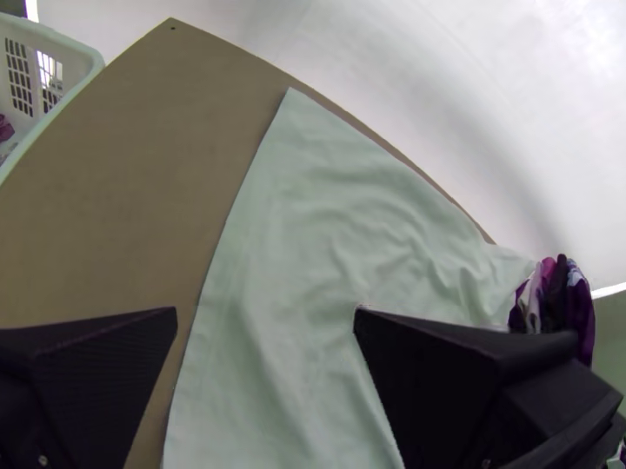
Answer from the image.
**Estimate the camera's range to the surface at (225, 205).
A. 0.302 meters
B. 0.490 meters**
A. 0.302 meters

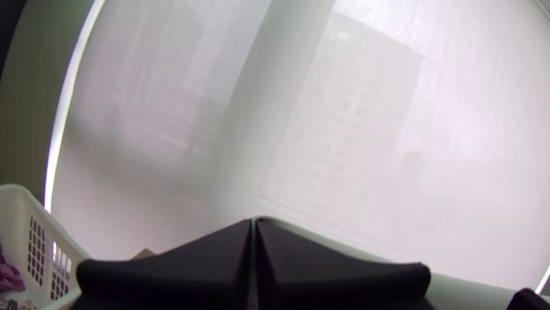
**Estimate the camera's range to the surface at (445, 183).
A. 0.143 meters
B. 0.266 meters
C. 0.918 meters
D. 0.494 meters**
D. 0.494 meters

